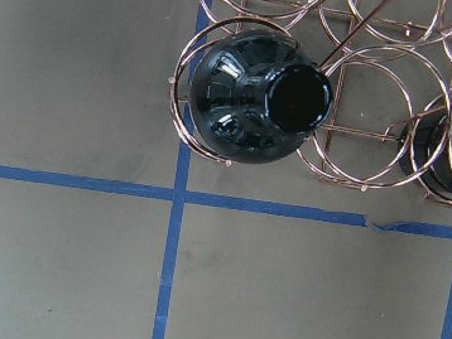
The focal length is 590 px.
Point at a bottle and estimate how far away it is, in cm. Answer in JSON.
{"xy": [261, 97], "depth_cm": 22.4}
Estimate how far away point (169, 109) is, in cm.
47.1
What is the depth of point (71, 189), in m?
0.478
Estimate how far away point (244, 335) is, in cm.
48.9
